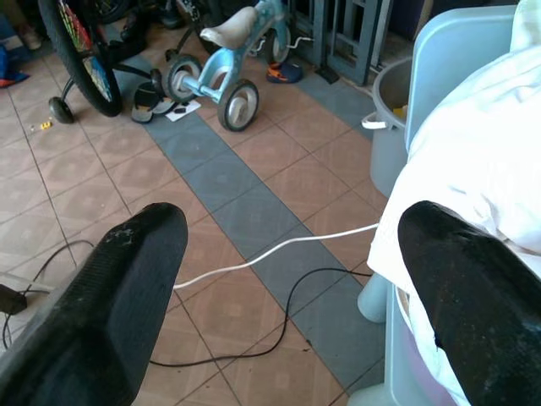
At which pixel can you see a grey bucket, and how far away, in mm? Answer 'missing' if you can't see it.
(390, 127), 760 millimeters
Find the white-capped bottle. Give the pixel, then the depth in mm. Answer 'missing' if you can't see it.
missing
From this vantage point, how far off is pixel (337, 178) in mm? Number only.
1029
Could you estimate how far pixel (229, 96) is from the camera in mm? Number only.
1052
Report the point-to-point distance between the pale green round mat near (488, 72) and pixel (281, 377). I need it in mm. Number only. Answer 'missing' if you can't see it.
missing
